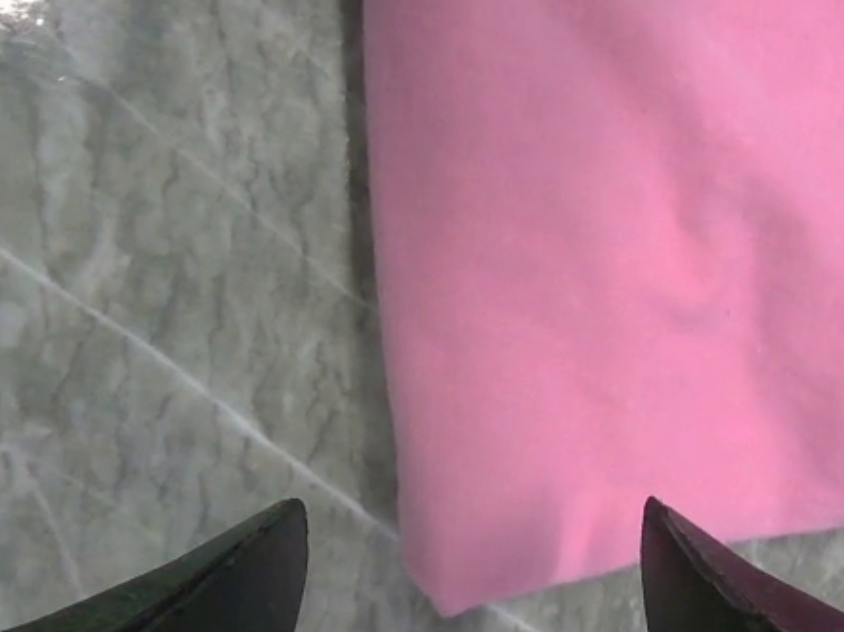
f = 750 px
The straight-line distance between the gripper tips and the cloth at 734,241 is 99 mm.
